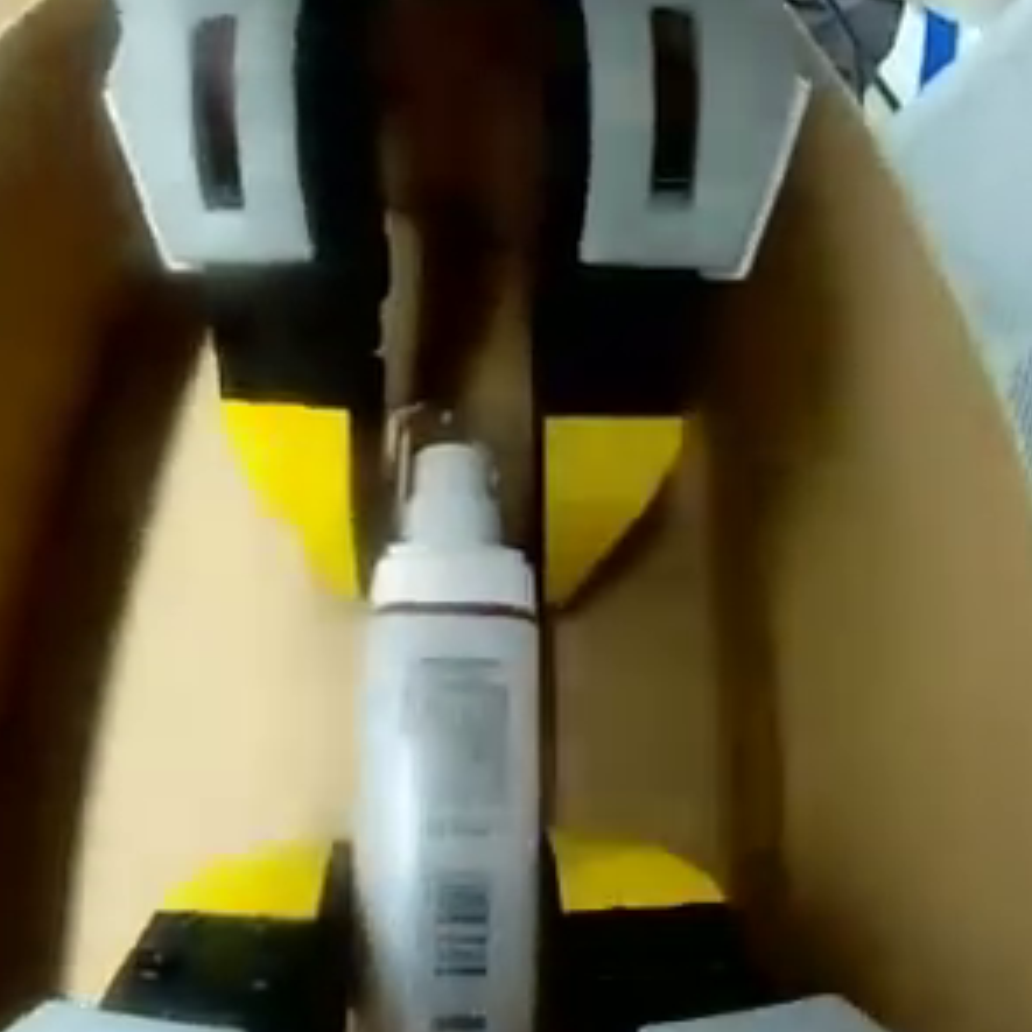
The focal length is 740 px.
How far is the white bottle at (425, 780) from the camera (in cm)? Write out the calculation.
Actual size ~ 2.6 cm
Opposite edges: (362, 780), (536, 780)
Size in pixels = 536 - 362 = 174 px
Distance = focal length * actual size / size in pixels = 740 * 2.6 / 174 = 11.1 cm
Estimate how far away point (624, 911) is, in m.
0.081
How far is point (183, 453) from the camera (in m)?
0.156
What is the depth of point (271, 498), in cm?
11.5
